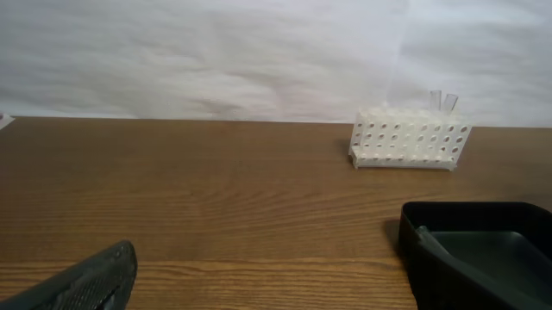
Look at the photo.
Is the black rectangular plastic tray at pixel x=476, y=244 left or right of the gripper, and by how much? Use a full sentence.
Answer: To be in line with the black rectangular plastic tray at pixel x=476, y=244, the fingertips should slide 23.5 centimeters to the right.
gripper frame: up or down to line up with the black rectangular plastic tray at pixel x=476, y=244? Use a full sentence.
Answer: For pointing at the black rectangular plastic tray at pixel x=476, y=244, the required vertical shift in the gripper's own frame is down.
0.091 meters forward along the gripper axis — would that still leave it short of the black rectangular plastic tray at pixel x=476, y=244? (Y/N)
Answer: Y.
